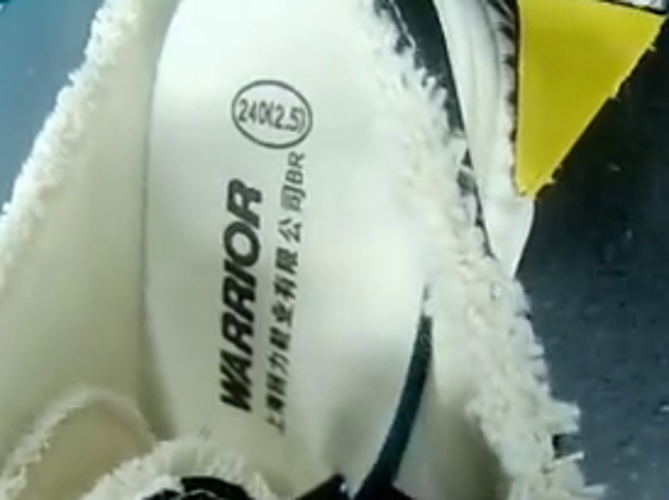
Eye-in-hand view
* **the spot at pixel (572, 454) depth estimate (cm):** 8.4
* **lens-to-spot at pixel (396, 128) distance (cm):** 7.5
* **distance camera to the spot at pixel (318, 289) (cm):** 8.9
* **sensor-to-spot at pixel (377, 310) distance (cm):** 8.6
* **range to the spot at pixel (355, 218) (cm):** 8.3
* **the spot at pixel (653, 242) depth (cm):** 7.4
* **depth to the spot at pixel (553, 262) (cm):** 8.4
